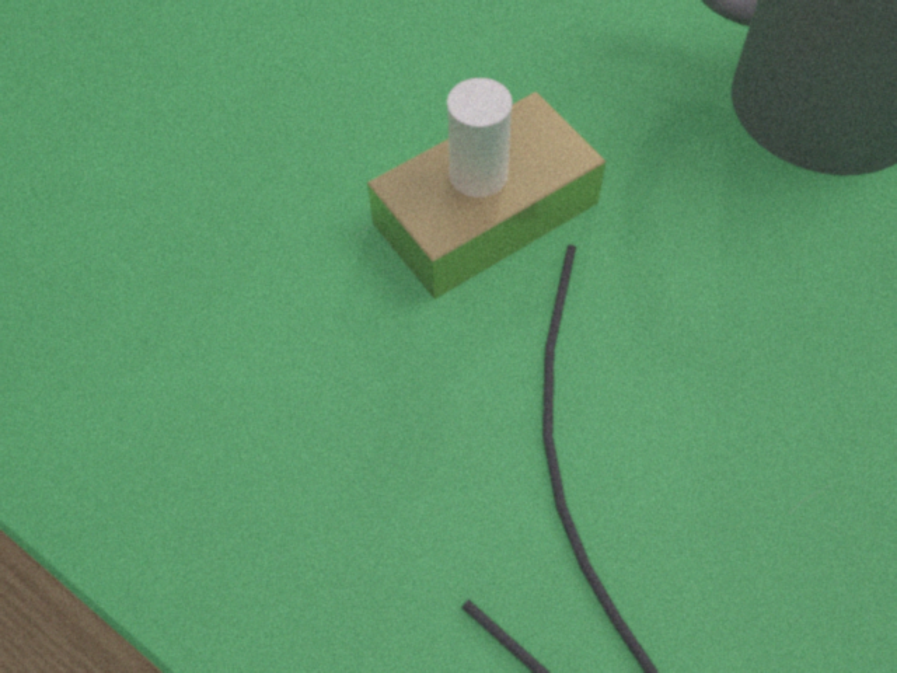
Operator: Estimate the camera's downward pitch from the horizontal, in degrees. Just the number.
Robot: 60
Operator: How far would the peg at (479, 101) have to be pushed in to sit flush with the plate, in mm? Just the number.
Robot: 33
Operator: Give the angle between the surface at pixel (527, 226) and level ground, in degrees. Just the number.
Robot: 90
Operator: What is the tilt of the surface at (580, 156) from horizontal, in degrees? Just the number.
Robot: 0
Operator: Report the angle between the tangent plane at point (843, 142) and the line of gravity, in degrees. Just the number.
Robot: 0
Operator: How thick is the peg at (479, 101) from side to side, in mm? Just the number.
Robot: 19
